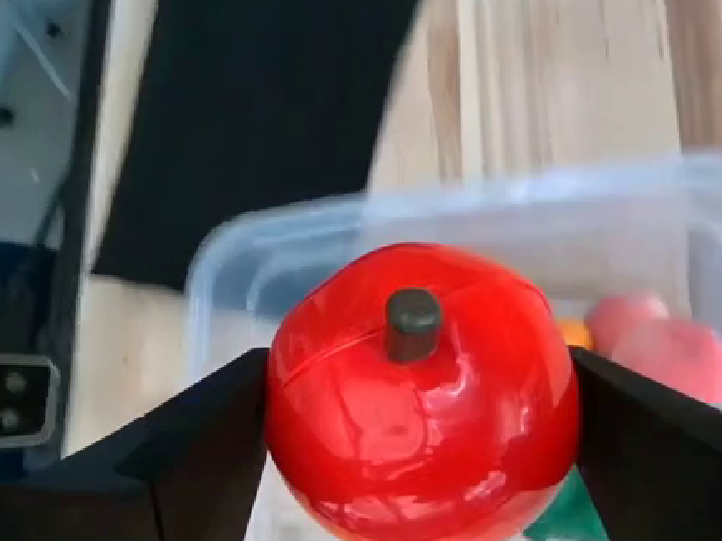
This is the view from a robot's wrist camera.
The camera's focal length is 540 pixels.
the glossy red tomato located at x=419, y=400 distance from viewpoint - 0.078 meters
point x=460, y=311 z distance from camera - 0.083 meters
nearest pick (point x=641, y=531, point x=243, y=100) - point x=641, y=531
